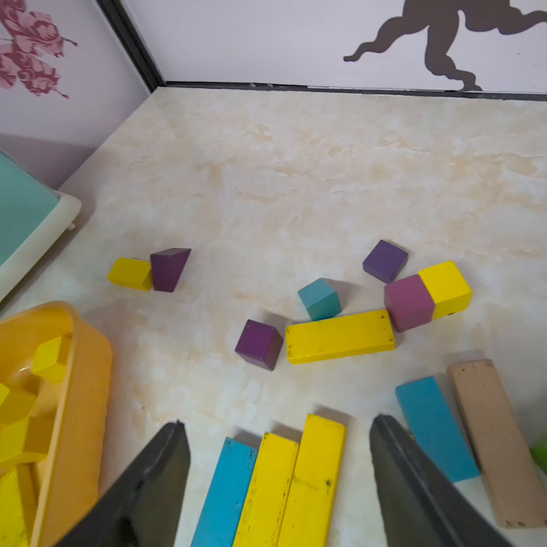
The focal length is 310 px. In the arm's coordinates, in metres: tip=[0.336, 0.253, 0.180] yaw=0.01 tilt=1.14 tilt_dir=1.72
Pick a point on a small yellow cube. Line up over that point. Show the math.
Small yellow cube: at (445, 286)
Where the gripper would land: (344, 484)
Offset right in the image ≈ 0.098 m
Offset up in the image ≈ 0.119 m
Image right, in the arm's axes = (cos(yaw), sin(yaw)) = (cos(0.01), sin(0.01)) = (1.000, 0.010)
Image up, in the arm's axes = (-sin(yaw), cos(yaw)) = (-0.010, 1.000)
Move = offset right × image right + offset up × image up = 0.098 × (1.000, 0.010) + 0.119 × (-0.010, 1.000) = (0.097, 0.120) m
New position = tip + move = (0.336, 0.253) + (0.097, 0.120) = (0.433, 0.373) m
Distance to move = √(0.097² + 0.120²) = 0.154 m
Lined up already (within 0.02 m)? 0.154 ≥ 0.02, so no
